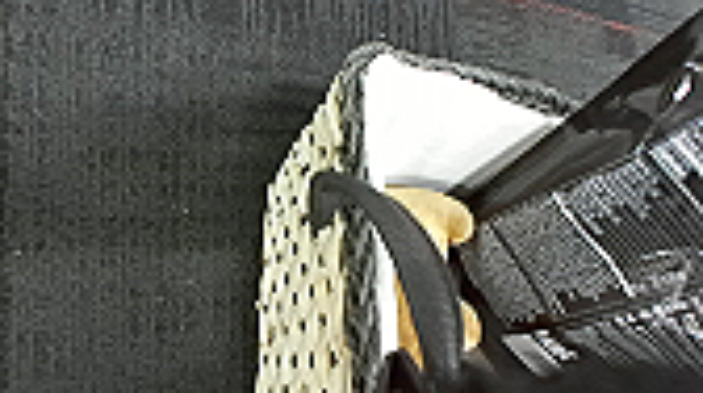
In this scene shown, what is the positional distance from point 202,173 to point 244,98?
0.08 metres

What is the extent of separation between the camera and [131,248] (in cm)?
29.1

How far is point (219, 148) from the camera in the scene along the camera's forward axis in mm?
324

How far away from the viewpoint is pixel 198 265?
31.0 centimetres

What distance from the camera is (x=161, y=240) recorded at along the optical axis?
0.30 meters

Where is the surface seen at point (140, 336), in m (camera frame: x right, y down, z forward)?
(-0.160, 0.101, 0.290)

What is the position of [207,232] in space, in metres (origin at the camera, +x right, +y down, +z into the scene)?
(-0.117, 0.021, 0.315)

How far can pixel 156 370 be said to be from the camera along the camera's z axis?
0.961ft

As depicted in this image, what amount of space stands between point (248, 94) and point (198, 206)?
11.0cm

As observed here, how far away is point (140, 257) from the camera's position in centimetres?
29.3

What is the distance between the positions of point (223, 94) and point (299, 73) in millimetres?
75

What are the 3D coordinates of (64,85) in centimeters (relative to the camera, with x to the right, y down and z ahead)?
(-21.1, -9.1, 27.9)

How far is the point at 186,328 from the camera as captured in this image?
30.3cm

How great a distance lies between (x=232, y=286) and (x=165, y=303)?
0.172 ft

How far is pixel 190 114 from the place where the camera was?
316 millimetres

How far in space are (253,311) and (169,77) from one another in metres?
0.21

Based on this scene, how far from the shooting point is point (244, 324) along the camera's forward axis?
1.040ft

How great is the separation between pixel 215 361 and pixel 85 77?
24.6 centimetres
